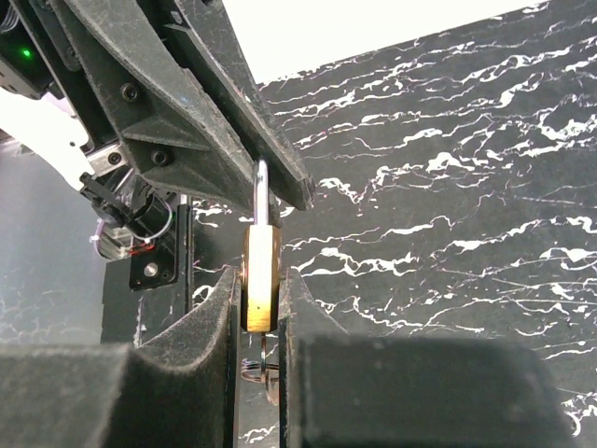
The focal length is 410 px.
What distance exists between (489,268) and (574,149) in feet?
0.65

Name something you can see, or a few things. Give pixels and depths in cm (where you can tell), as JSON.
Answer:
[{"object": "thin key", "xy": [263, 358]}, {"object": "shackle", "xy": [260, 192], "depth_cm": 13.0}]

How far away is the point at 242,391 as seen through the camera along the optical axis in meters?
0.08

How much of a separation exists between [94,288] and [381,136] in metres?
0.46

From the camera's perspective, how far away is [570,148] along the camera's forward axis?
51.1 centimetres

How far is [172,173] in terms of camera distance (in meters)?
0.17

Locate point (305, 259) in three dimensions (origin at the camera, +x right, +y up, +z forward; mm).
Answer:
(8, -44, 512)

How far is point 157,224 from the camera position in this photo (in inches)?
21.55

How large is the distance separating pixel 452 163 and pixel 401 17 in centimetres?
30.9

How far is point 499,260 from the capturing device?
459 mm

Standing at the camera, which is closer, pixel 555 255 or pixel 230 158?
pixel 230 158

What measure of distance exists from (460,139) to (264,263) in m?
0.51

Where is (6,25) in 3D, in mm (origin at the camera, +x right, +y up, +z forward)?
(-164, 111, 220)

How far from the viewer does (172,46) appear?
14.4cm

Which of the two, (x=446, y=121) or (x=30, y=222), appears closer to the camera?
(x=446, y=121)

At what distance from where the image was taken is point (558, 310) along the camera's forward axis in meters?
0.42

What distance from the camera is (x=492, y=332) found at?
1.386ft

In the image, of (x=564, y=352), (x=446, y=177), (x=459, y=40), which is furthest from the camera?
(x=459, y=40)
